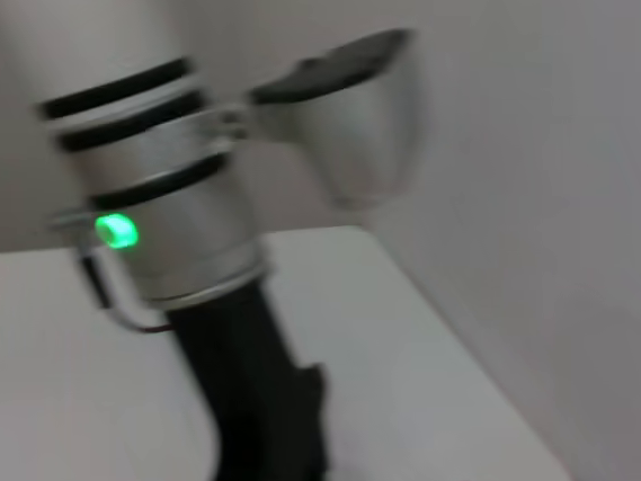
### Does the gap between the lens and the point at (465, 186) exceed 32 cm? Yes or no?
yes

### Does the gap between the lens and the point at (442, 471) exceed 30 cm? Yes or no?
yes

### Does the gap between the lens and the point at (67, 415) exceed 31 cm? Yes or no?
yes

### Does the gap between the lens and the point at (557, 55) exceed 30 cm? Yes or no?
yes

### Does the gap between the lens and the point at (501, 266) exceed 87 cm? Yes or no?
no

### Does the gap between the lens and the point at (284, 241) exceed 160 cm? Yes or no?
no

